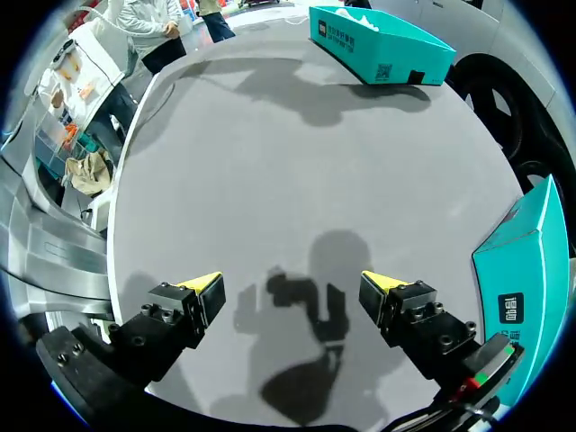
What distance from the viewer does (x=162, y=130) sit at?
0.347 meters

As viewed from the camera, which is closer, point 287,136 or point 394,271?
point 394,271

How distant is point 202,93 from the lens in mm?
382

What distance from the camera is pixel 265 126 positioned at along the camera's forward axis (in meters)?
0.309

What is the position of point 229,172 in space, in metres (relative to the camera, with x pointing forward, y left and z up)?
(0.279, 0.097, 0.053)

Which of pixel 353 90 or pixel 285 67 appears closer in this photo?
pixel 353 90

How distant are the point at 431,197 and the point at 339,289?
19.6 centimetres

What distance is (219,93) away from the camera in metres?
0.371

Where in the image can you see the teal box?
(517, 278)

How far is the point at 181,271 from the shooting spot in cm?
22.8

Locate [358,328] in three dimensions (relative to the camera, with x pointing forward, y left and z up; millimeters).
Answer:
(185, -80, -147)

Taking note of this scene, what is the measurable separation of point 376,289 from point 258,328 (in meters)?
0.174

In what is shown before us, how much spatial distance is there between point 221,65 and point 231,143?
37.5 centimetres

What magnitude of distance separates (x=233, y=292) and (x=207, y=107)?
14.75 inches

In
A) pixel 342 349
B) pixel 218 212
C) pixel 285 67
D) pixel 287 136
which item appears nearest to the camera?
pixel 342 349

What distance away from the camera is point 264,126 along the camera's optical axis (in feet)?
1.014

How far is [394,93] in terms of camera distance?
33.1 cm

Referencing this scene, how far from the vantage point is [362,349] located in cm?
17.4
